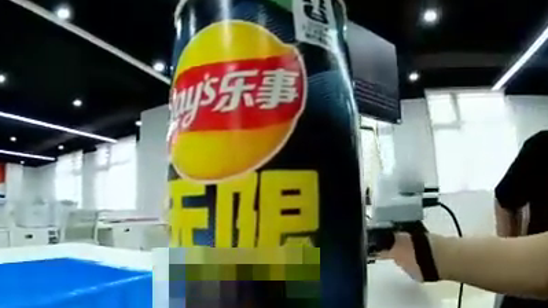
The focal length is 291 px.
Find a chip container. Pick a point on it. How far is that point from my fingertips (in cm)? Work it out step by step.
Where the fingertips would meet: pixel (270, 292), depth ≈ 12.4 cm
Chip container: pixel (262, 231), depth ≈ 6.8 cm
Ahead = object depth − fingertip depth = 6.8 − 12.4 = -5.6 cm
Right of the fingertips ≈ 0.0 cm
Down from the fingertips ≈ -3.8 cm
Distance = √(ahead² + right² + down²) = √((-5.6)² + 0.0² + (-3.8)²) = 6.8 cm
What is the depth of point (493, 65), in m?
3.176
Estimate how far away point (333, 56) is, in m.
0.080
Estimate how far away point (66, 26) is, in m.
2.031
